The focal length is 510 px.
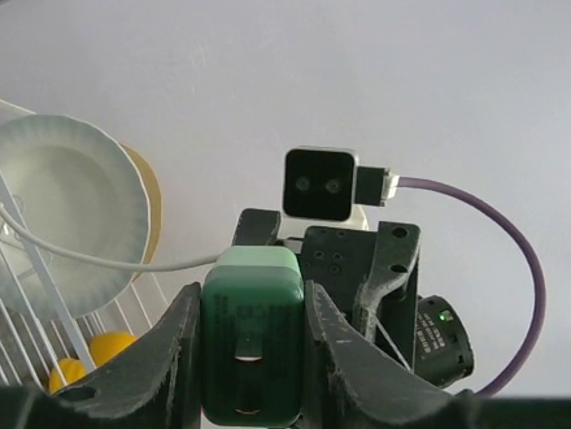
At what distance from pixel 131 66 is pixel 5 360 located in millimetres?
476

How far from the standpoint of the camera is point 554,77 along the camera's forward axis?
808 millimetres

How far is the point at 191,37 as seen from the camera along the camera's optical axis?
79.4 cm

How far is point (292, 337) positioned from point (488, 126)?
0.769 metres

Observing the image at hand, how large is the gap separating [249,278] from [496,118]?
775mm

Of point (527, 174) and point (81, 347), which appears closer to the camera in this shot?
point (81, 347)

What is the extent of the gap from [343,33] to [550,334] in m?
0.580

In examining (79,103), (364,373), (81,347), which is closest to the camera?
(364,373)

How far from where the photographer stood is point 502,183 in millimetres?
812

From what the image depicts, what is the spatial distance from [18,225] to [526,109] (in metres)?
0.732

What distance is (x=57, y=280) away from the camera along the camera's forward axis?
51.5cm

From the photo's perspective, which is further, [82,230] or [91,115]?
[91,115]

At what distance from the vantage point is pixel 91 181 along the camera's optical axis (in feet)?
1.681

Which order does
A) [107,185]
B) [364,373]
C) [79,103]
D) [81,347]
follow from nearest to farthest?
[364,373] → [81,347] → [107,185] → [79,103]

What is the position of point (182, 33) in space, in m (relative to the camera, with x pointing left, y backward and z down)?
(0.161, -0.793, -0.281)

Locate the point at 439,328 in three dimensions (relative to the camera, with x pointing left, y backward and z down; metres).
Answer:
(-0.094, -0.314, 0.070)

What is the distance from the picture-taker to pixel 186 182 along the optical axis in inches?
31.54

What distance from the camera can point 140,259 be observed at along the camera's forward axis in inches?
19.61

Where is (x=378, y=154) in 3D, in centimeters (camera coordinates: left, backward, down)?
(-14.4, -80.5, -9.4)

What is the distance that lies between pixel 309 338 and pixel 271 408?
0.090 ft

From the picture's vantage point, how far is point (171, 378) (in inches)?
3.29

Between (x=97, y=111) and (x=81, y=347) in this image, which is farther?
(x=97, y=111)

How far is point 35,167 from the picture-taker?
51.3cm
